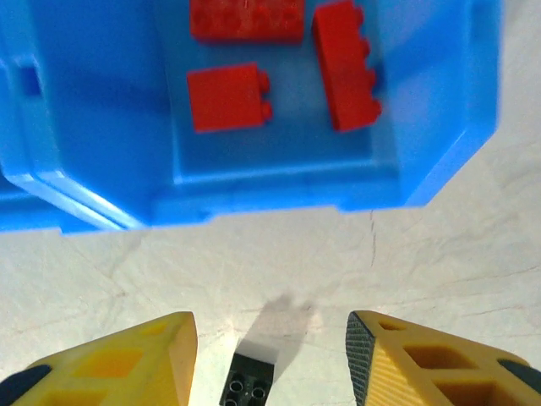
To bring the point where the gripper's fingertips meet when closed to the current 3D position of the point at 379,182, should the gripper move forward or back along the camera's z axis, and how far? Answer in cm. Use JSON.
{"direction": "forward", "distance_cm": 6.7}

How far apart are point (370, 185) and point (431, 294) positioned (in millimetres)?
117

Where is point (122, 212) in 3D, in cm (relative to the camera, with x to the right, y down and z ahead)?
(-6.6, 0.4, 15.1)

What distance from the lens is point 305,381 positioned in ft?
0.819

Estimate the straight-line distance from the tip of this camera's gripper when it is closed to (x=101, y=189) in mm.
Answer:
87

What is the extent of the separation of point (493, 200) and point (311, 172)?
0.390ft

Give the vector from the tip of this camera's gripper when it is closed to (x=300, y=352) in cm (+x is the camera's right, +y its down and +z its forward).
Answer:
(2.4, 7.5, 15.2)

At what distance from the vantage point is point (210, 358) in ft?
0.828

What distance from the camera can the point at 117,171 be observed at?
143mm

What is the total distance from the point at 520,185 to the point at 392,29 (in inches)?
5.18

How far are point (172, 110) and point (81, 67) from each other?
0.293ft

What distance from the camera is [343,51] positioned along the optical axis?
0.173 meters

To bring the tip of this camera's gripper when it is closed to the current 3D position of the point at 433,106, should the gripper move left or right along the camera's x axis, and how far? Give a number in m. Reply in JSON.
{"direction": "right", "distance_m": 0.062}

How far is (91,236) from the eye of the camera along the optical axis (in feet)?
0.786

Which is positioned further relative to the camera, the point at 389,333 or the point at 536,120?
the point at 536,120

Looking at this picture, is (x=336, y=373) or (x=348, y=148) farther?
(x=336, y=373)

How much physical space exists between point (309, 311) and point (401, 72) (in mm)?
165

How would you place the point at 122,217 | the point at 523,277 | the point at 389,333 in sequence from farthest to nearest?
the point at 523,277 → the point at 122,217 → the point at 389,333

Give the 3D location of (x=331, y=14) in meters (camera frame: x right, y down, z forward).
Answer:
(0.034, -0.099, 0.172)

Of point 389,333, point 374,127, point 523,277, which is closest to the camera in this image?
point 389,333

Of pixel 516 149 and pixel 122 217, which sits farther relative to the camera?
pixel 516 149

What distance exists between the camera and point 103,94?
13.7cm

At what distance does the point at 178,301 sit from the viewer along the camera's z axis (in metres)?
0.245

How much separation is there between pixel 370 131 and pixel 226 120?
8.9 centimetres

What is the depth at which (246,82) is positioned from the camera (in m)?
0.176

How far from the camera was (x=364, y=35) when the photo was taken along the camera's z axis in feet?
0.621

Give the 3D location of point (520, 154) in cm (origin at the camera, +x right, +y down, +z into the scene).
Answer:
(15.8, -3.1, 20.5)
